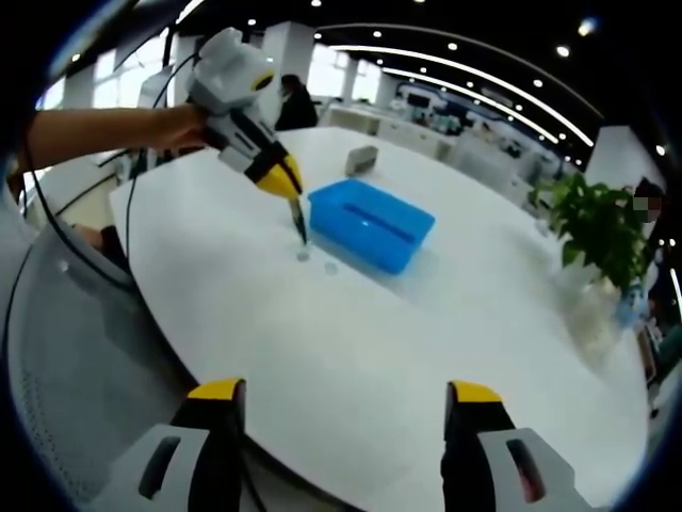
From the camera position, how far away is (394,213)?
369 millimetres

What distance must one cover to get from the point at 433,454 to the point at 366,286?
0.206 m

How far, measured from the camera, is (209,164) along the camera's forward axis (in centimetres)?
48.8

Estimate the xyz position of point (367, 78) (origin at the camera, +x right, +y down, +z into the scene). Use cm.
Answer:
(50.2, -419.8, 360.0)

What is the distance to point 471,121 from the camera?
3.414m

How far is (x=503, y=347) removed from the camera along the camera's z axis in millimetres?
237

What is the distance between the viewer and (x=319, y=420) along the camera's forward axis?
0.514 ft

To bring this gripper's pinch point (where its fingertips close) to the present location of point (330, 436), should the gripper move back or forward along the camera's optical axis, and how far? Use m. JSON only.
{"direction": "forward", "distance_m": 0.022}

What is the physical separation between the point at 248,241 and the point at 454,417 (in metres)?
0.305

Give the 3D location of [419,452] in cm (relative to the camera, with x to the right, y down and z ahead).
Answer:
(6.6, 16.1, 14.2)

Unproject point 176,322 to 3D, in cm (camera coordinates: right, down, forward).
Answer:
(-17.9, 5.6, 18.8)

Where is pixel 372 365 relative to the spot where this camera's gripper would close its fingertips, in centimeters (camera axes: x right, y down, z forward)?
(2.3, 3.0, 7.7)

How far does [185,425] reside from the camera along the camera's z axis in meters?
0.052

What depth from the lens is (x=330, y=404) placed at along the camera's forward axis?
0.553 feet

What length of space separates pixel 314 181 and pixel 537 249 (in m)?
0.676

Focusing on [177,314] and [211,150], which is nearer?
[177,314]

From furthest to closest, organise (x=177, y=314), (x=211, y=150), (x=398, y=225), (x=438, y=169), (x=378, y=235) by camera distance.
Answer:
(x=438, y=169), (x=211, y=150), (x=398, y=225), (x=378, y=235), (x=177, y=314)

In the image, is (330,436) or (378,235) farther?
(378,235)

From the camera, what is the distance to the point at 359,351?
21.1 centimetres

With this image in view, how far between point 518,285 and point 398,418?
35.7 cm

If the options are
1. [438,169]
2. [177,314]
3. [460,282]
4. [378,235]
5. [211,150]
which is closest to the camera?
[177,314]

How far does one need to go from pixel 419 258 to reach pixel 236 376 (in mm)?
293

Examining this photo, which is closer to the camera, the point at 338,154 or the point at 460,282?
the point at 460,282

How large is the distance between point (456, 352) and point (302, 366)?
17.2 cm

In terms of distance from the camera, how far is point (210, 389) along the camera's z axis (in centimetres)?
7.7

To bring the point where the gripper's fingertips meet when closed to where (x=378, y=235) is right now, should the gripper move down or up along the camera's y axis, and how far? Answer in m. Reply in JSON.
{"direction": "up", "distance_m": 0.105}

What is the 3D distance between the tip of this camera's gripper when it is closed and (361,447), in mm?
86
